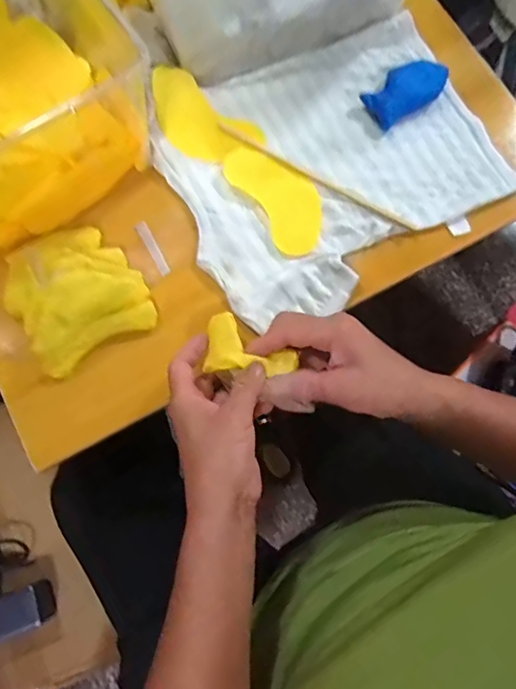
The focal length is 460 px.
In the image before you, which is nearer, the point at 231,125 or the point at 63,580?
the point at 231,125

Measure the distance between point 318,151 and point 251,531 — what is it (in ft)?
1.216

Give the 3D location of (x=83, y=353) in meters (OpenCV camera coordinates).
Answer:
(-0.159, 0.008, 0.422)

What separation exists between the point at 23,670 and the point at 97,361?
0.511 metres

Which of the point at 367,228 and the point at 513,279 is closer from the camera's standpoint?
the point at 367,228

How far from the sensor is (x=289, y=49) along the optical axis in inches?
18.78

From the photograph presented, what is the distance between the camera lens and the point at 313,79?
1.619ft

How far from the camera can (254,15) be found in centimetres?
43.3

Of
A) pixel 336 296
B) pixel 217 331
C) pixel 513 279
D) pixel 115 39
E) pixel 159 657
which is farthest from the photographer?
pixel 513 279

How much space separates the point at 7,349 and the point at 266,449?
55.4cm

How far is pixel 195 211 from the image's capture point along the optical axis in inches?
18.02

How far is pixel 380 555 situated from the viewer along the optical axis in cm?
32.5

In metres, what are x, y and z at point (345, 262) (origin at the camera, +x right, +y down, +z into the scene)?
(0.083, -0.078, 0.440)

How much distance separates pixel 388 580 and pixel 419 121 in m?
0.441

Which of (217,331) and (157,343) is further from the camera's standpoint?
(157,343)

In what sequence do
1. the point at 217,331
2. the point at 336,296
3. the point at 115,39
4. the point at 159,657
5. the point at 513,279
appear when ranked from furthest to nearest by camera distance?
the point at 513,279, the point at 115,39, the point at 336,296, the point at 217,331, the point at 159,657

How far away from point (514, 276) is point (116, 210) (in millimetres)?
856

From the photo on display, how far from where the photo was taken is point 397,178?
468 mm

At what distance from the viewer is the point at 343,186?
1.520ft

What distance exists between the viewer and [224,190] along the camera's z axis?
46.2 cm

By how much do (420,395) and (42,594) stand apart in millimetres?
619

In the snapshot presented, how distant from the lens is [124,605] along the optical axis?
1.547 ft

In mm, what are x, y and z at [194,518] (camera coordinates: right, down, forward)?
(-41, 113, 298)
